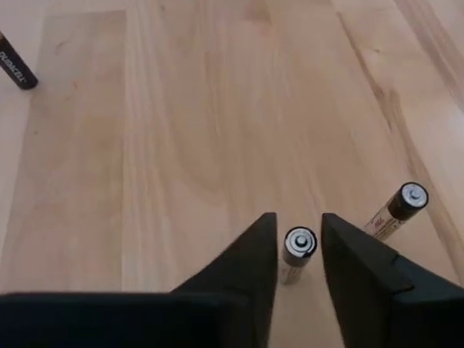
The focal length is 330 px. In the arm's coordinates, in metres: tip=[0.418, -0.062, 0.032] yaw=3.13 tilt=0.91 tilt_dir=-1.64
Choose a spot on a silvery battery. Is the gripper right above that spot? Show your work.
Silvery battery: pixel (299, 249)
Going straight down, the gripper lands at: (305, 227)
Offset right in the picture: about -0.004 m
Offset up in the picture: about -0.010 m
Picture right, in the arm's axes = (cos(yaw), sin(yaw)) = (cos(3.13), sin(3.13)) = (-1.000, 0.012)
Picture up, in the arm's axes = (-sin(yaw), cos(yaw)) = (-0.012, -1.000)
Move = offset right * picture right + offset up * picture up = -0.004 * (-1.000, 0.012) + (-0.010) * (-0.012, -1.000) = (0.004, 0.010) m
New position = tip + move = (0.418, -0.062) + (0.004, 0.010) = (0.422, -0.052) m
Length of the move = sqrt(0.004^2 + 0.010^2) = 0.011 m
Lined up (within 0.02 m)? 0.011 < 0.02, so yes
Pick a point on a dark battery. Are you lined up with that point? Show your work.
Dark battery: pixel (399, 209)
Going straight down, the gripper lands at: (305, 227)
Offset right in the picture: about 0.033 m
Offset up in the picture: about 0.006 m
Picture right, in the arm's axes = (cos(yaw), sin(yaw)) = (cos(3.13), sin(3.13)) = (-1.000, 0.012)
Picture up, in the arm's axes = (-sin(yaw), cos(yaw)) = (-0.012, -1.000)
Move = offset right * picture right + offset up * picture up = 0.033 * (-1.000, 0.012) + 0.006 * (-0.012, -1.000) = (-0.033, -0.006) m
New position = tip + move = (0.418, -0.062) + (-0.033, -0.006) = (0.385, -0.068) m
Length of the move = sqrt((-0.033)^2 + (-0.006)^2) = 0.034 m
Lined up (within 0.02 m)? 0.034 >= 0.02, so no
